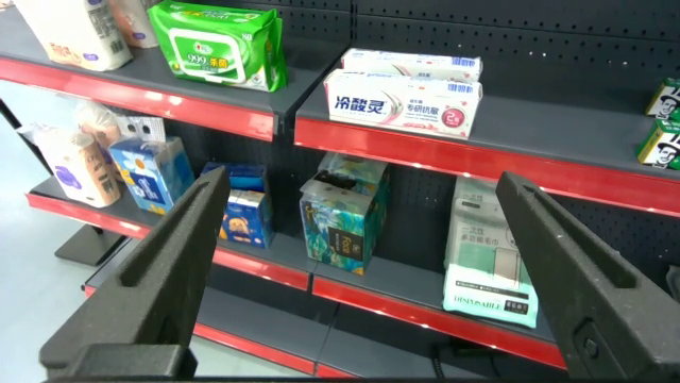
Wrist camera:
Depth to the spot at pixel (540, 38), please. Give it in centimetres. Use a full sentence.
From the lens, the spot at pixel (540, 38) is about 56 centimetres away.
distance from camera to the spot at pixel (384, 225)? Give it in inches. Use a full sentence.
The range from the camera to the spot at pixel (384, 225) is 32 inches.
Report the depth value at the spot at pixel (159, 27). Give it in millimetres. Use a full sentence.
In camera coordinates, the spot at pixel (159, 27) has a depth of 482 millimetres.
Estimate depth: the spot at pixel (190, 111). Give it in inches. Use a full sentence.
From the lens, the spot at pixel (190, 111) is about 20 inches away.
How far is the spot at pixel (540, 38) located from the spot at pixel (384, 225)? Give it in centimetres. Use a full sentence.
A straight line from the spot at pixel (540, 38) to the spot at pixel (384, 225) would be 46 centimetres long.
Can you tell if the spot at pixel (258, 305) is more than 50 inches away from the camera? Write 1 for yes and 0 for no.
0
